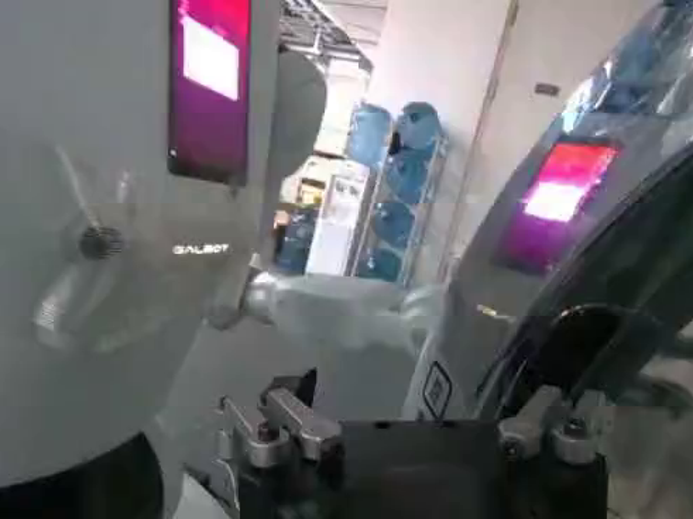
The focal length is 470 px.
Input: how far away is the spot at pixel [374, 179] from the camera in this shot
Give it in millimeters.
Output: About 2817mm.
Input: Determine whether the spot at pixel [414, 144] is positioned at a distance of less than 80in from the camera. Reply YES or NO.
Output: NO.
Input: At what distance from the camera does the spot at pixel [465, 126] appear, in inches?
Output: About 120in.
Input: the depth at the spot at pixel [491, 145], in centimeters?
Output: About 304cm.
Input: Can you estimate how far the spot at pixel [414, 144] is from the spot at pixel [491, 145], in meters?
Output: About 0.61m.
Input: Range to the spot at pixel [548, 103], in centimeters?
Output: About 297cm.
